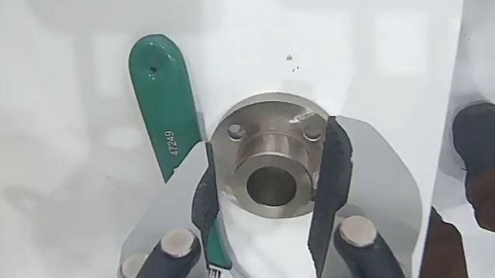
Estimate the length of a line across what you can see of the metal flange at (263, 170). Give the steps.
True size ~ 4.7 cm
Opposite edges: (257, 214), (274, 92)
Size in the image = sqrt((274 - 257)**2 + (214 - 92)**2) = 123 px
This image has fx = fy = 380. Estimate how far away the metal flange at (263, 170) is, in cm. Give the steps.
Distance from the camera = focal length * true size / size in the image = 380 * 4.7 / 123 = 14.5 cm
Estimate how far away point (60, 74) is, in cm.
15.1
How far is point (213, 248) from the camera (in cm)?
18.3
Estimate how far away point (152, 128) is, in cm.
15.0
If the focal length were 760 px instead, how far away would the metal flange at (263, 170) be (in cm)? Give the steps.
Distance from the camera = focal length * true size / size in the image = 760 * 4.7 / 123 = 29.0 cm
